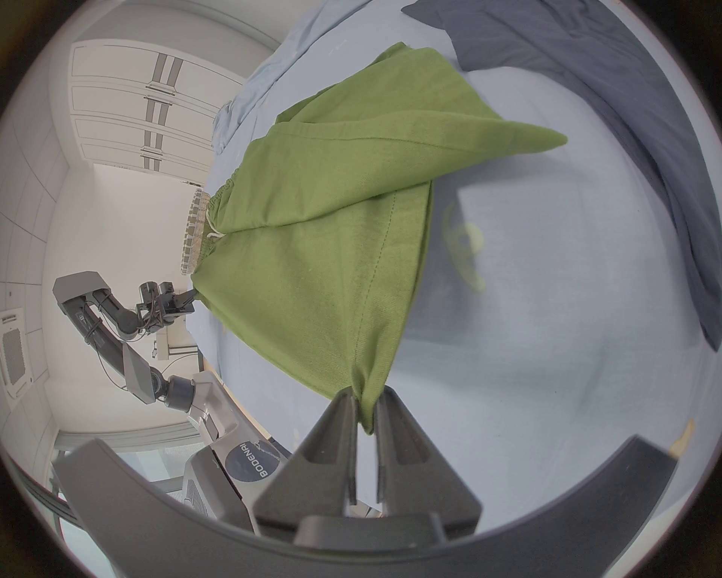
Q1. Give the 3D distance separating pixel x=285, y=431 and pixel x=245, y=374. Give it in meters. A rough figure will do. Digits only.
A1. 0.12

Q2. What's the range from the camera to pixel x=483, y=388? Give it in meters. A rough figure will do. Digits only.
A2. 0.09

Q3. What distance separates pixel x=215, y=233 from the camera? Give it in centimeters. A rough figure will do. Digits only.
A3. 37

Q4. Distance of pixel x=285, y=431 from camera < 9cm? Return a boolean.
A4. False

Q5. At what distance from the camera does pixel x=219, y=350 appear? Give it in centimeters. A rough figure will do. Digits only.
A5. 37

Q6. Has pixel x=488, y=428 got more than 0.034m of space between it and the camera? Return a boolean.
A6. True

